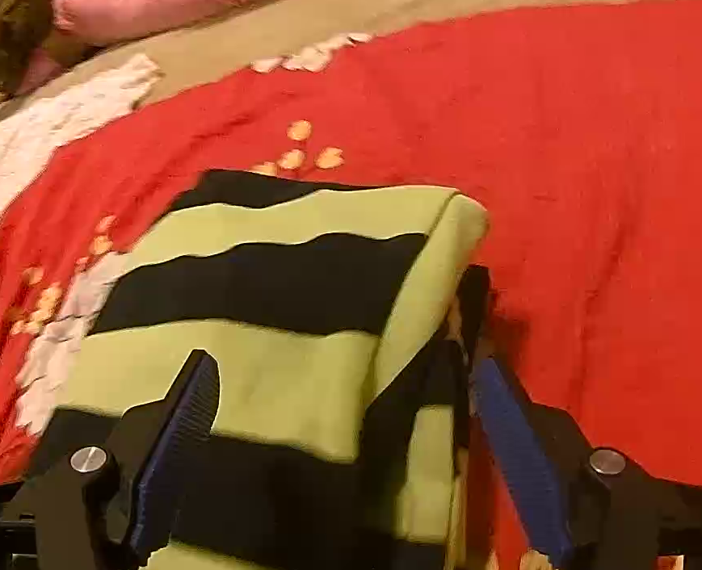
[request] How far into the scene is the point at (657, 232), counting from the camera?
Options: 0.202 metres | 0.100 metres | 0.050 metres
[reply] 0.202 metres
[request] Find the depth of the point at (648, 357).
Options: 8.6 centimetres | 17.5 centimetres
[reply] 17.5 centimetres
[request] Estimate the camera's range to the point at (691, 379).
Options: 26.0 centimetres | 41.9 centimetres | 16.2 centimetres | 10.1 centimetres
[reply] 16.2 centimetres
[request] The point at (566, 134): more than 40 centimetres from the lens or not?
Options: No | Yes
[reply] No
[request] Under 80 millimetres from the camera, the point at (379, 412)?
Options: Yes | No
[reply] No
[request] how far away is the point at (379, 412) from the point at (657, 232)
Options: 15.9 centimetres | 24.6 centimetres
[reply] 15.9 centimetres
